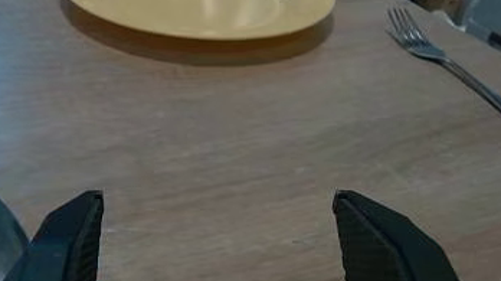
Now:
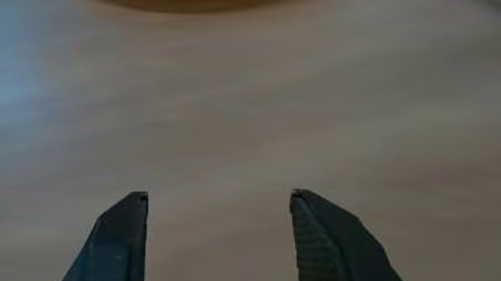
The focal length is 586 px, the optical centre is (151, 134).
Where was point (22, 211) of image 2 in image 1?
hidden
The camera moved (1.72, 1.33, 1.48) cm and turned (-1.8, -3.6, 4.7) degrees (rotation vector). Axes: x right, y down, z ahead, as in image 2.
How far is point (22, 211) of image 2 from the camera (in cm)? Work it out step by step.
Same point in image 1: hidden, so can't triangulate
Estimated depth ≈ 20.3 cm
